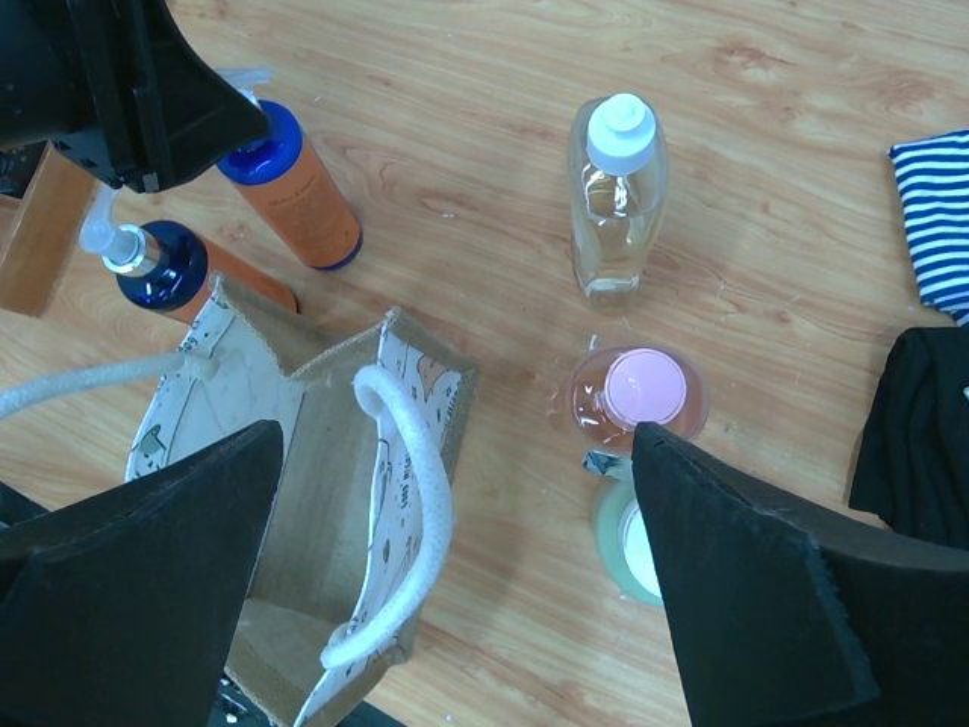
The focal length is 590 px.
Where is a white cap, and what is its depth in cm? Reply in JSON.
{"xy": [624, 120], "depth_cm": 25.8}
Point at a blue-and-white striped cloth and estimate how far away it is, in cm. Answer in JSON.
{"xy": [930, 165], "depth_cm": 39.5}
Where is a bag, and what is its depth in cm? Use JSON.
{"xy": [358, 536], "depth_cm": 43.2}
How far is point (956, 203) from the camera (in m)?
0.390
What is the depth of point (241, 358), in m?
0.348
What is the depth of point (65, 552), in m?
0.072
